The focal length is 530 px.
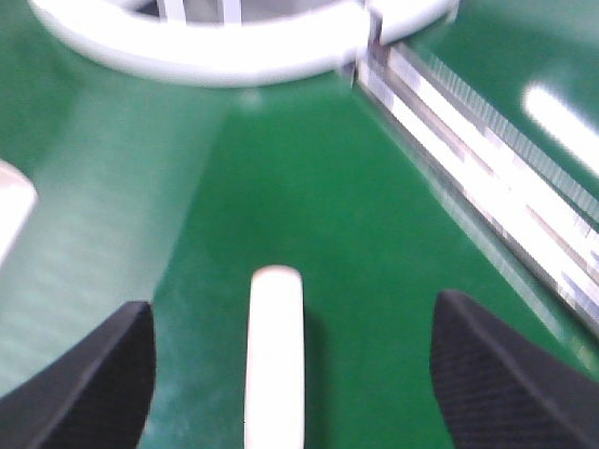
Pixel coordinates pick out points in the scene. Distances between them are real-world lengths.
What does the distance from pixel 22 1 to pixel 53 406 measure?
753mm

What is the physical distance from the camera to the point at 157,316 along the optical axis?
438 millimetres

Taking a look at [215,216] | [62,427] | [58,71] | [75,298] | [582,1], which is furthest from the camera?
[582,1]

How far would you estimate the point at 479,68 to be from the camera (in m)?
0.643

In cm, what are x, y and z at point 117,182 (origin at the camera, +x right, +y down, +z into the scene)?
(-17.7, -4.1, 51.5)

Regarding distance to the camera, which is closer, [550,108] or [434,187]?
[434,187]

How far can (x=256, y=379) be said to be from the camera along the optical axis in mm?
356

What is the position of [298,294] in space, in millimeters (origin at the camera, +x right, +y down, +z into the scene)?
(0, 51, 392)

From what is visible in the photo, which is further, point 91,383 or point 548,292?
point 548,292

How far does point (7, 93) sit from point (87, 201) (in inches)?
7.50

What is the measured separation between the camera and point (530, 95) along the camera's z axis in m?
0.615

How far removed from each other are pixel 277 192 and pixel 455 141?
0.664ft

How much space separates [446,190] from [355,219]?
0.322 feet

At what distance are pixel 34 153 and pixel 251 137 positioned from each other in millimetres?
218

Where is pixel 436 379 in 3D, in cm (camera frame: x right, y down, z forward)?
(3.0, 3.4, 11.9)

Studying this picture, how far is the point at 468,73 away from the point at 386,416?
42.2 centimetres

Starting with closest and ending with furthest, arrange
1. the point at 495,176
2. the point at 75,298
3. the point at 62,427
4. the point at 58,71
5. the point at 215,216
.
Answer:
the point at 62,427 < the point at 75,298 < the point at 215,216 < the point at 495,176 < the point at 58,71

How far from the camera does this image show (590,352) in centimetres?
43.5

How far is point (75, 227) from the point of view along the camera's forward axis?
48.4 cm

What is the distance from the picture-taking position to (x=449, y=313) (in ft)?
0.365

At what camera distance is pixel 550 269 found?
1.565 ft

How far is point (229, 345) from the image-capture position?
42.6cm

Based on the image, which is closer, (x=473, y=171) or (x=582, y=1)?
(x=473, y=171)
